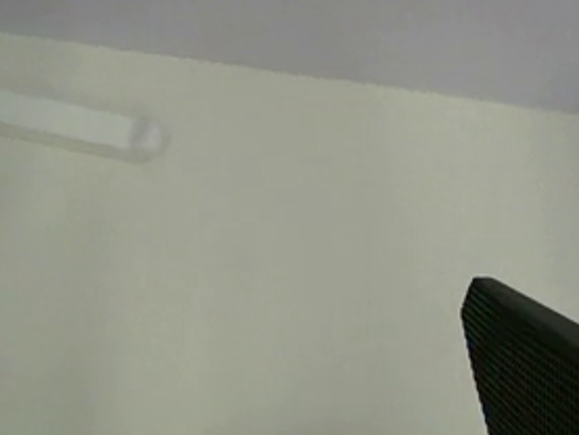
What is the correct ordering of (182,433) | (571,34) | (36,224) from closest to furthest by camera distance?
(182,433)
(36,224)
(571,34)

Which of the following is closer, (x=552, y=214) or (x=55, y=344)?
(x=55, y=344)

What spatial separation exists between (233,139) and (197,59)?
8.3 centimetres

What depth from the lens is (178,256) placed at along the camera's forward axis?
23.28 inches

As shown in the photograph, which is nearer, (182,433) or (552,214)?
(182,433)

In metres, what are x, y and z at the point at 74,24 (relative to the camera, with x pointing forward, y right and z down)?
(0.648, -0.175, -0.157)

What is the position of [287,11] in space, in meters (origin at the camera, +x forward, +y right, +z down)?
(0.637, -0.002, -0.162)

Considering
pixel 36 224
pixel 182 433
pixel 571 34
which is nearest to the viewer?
pixel 182 433

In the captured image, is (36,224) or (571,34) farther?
(571,34)

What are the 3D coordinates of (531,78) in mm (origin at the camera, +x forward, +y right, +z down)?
(705, 206, -119)

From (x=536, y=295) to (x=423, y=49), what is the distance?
0.216 meters

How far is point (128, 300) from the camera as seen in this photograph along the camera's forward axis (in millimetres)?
566

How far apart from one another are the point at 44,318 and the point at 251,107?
0.802 ft

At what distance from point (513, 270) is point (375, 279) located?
11.4 centimetres

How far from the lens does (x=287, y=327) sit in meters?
0.582

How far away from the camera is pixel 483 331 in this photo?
0.482ft

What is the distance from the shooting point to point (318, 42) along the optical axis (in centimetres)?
66.6

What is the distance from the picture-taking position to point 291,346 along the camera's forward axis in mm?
576

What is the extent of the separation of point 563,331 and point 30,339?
0.473 metres

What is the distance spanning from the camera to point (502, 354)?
0.137 m

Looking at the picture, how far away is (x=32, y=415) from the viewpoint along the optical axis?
1.681 ft

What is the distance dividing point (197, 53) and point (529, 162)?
297 mm

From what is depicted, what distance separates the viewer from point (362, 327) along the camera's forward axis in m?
0.595
